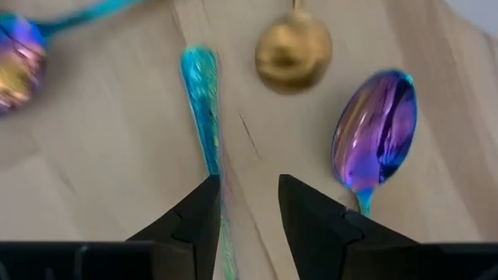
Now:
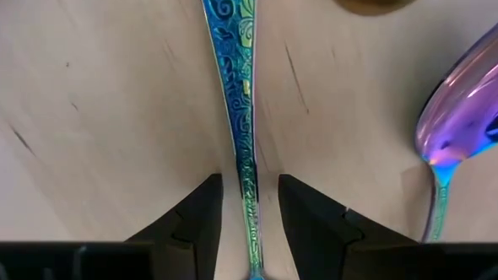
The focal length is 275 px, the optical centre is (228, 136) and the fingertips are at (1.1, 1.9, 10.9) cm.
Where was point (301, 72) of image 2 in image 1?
[253, 132]
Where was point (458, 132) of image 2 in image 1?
[358, 163]
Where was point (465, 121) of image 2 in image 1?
[361, 156]
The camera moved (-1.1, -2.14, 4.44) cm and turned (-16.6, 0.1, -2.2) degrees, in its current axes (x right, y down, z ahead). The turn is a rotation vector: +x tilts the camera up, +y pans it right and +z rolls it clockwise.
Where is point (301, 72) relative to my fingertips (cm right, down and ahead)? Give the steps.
In image 1: (253, 132)
Lens distortion: small
Corrected for the turn = (253, 132) rotated by (16.6, -0.1, 2.2) degrees = (255, 51)
Parallax in x = 255 - 301 = -46 px
Pixels from centre = 255 - 228 = 27 px
Depth = (focal length * move right - pixels from centre * move ahead) / parallax = (275 * (-1.1) - 27 * 4.44) / (-46) = (-302.5 - 119.88) / (-46) = -422.38 / (-46) = 9.2 cm
Right of the camera = (x - centre x) * depth / focal length = (301 - 228) * 9.2 / 275 = 2.4 cm
Down from the camera = (y - centre y) * depth / focal length = (72 - 136) * 9.2 / 275 = -2.1 cm
Offset = (right, down, depth) - fingertips = (2.4, -2.1, 9.2) - (1.1, 1.9, 10.9) = (1.3, -4.0, -1.7) cm
Would closing now pinch that exact spot? no
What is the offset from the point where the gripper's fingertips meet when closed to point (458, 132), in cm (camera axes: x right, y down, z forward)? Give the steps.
In image 1: (358, 163)
Lens distortion: small
Corrected for the turn = (358, 163) rotated by (16.6, -0.1, 2.2) degrees = (359, 88)
Parallax in x = 359 - 458 = -99 px
Pixels from centre = 359 - 228 = 131 px
Depth = (focal length * move right - pixels from centre * move ahead) / parallax = (275 * (-1.1) - 131 * 4.44) / (-99) = (-302.5 - 581.64) / (-99) = -884.14 / (-99) = 8.9 cm
Right of the camera = (x - centre x) * depth / focal length = (458 - 228) * 8.9 / 275 = 7.4 cm
Down from the camera = (y - centre y) * depth / focal length = (132 - 136) * 8.9 / 275 = -0.1 cm
Offset = (right, down, depth) - fingertips = (7.4, -0.1, 8.9) - (1.1, 1.9, 10.9) = (6.3, -2.0, -2.0) cm
Would closing now pinch that exact spot? no
